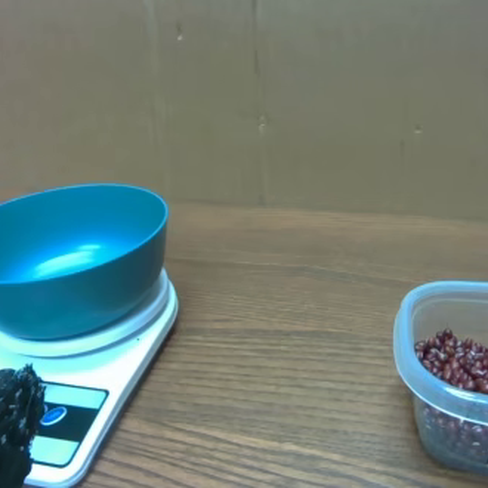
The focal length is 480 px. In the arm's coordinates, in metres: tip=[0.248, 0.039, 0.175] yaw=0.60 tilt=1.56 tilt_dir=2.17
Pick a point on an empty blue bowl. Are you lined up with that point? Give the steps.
Empty blue bowl: at (56, 259)
Going straight down, the gripper lands: below the picture
Error right in the picture ~ -0.204 m
Error up in the picture ~ 0.307 m
Picture right, in the arm's axes = (cos(yaw), sin(yaw)) = (cos(0.60), sin(0.60)) = (0.825, 0.565)
Picture up, in the arm's axes = (-sin(yaw), cos(yaw)) = (-0.565, 0.825)
Move = error right * picture right + error up * picture up = -0.204 * (0.825, 0.565) + 0.307 * (-0.565, 0.825) = (-0.342, 0.138) m
Target = tip + move = (0.248, 0.039) + (-0.342, 0.138) = (-0.094, 0.177) m
Distance to move = sqrt((-0.342)**2 + 0.138**2) = 0.369 m
Lined up (within 0.02 m)? 0.369 >= 0.02, so no
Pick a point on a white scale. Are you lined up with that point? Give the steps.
White scale: at (59, 377)
Going straight down, the gripper lands: below the picture
Error right in the picture ~ -0.155 m
Error up in the picture ~ 0.182 m
Picture right, in the arm's axes = (cos(yaw), sin(yaw)) = (cos(0.60), sin(0.60)) = (0.825, 0.565)
Picture up, in the arm's axes = (-sin(yaw), cos(yaw)) = (-0.565, 0.825)
Move = error right * picture right + error up * picture up = -0.155 * (0.825, 0.565) + 0.182 * (-0.565, 0.825) = (-0.231, 0.063) m
Target = tip + move = (0.248, 0.039) + (-0.231, 0.063) = (0.017, 0.102) m
Distance to move = sqrt((-0.231)**2 + 0.063**2) = 0.239 m
Lined up (within 0.02 m)? 0.239 >= 0.02, so no
